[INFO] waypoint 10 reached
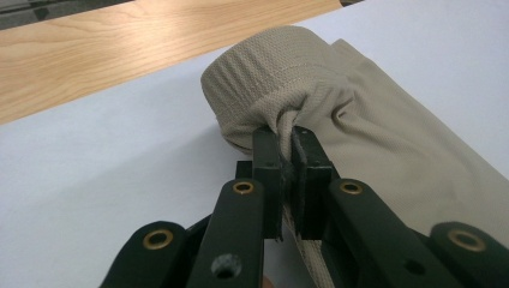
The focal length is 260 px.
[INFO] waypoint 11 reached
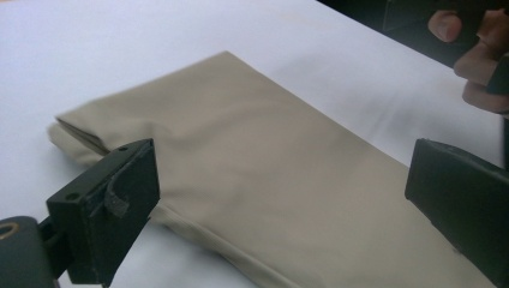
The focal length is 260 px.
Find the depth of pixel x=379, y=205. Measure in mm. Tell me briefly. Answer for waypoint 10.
Roughly 67 mm from the viewpoint.
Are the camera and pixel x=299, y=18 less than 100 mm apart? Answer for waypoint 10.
No.
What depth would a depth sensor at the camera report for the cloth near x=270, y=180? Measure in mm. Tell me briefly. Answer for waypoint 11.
Around 196 mm.
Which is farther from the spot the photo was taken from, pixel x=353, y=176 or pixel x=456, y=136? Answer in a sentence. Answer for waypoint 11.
I think pixel x=456, y=136.
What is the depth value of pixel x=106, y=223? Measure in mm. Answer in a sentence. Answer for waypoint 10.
It's 129 mm away.
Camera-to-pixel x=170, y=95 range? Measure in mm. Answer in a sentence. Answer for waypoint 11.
Pixel x=170, y=95 sits about 229 mm away.
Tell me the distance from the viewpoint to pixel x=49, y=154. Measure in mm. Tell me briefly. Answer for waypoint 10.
Around 140 mm.
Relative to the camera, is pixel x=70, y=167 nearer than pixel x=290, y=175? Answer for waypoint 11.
Yes.
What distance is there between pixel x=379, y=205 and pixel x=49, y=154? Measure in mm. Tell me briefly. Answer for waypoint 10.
roughly 161 mm
